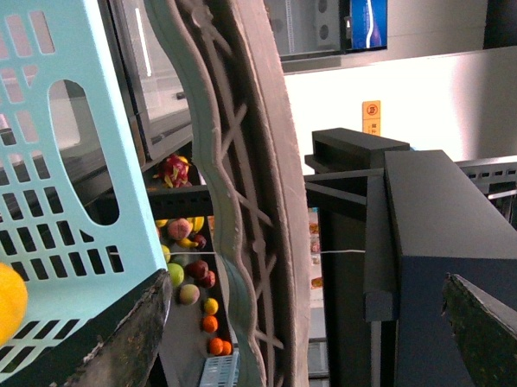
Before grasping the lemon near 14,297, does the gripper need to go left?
Yes

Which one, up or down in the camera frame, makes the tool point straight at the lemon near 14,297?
Down

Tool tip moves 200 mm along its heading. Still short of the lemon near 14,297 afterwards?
No

